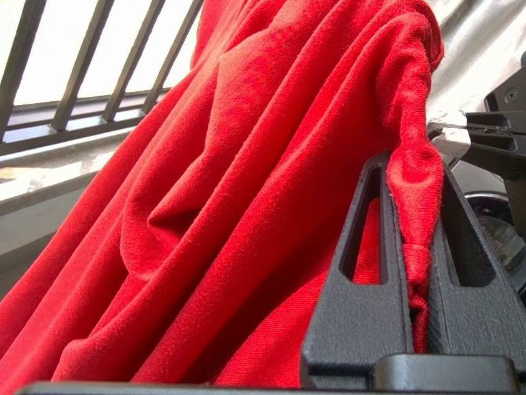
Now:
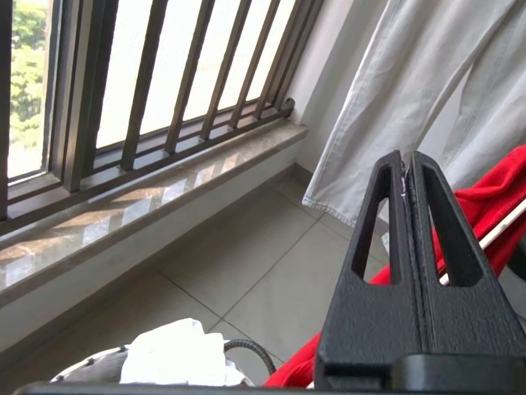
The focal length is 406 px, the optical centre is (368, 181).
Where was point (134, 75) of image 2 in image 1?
[13, 30]
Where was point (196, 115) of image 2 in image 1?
[98, 94]
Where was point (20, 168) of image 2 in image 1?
out of view
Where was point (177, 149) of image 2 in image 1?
[69, 127]
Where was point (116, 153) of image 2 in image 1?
out of view
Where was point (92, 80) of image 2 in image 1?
out of view
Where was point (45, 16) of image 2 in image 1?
out of view
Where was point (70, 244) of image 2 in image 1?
out of view
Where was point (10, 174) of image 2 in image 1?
out of view
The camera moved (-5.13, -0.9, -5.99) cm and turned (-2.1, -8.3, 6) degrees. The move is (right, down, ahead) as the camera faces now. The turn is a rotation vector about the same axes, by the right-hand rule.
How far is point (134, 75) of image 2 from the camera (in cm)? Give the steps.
Match in image 1: (13, 30)
Lens distortion: small
With the camera's turn undone = (13, 30) rotated by (2.1, 8.3, -6) degrees = (90, 62)
Parallax in x = 90 - 134 = -44 px
Pixels from centre = 90 - 368 = -278 px
Depth = (focal length · move right - pixels from centre · move ahead) / parallax = (406 · (-5.13) - (-278) · (-5.99)) / (-44) = (-2082.78 - 1665.22) / (-44) = -3748 / (-44) = 85.2 cm
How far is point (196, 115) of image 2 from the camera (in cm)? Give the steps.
Match in image 1: (98, 94)
Lens distortion: small
With the camera's turn undone = (98, 94) rotated by (2.1, 8.3, -6) degrees = (167, 110)
Parallax in x = 167 - 196 = -29 px
Pixels from centre = 167 - 368 = -201 px
Depth = (focal length · move right - pixels from centre · move ahead) / parallax = (406 · (-5.13) - (-201) · (-5.99)) / (-29) = (-2082.78 - 1203.99) / (-29) = -3286.77 / (-29) = 113.3 cm
